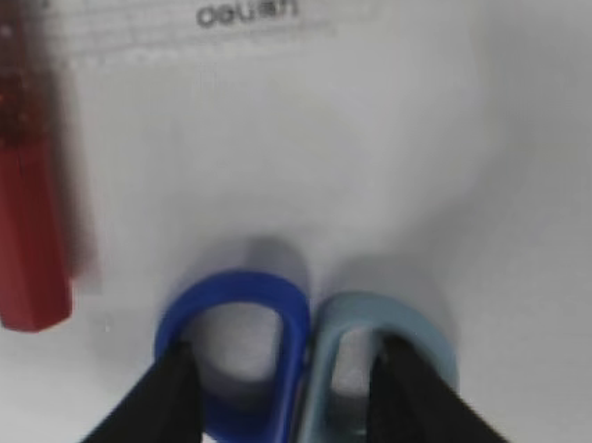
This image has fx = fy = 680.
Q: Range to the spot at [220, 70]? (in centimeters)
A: 10.1
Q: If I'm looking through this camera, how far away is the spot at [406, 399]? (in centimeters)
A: 9.4
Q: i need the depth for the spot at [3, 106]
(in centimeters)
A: 9.5
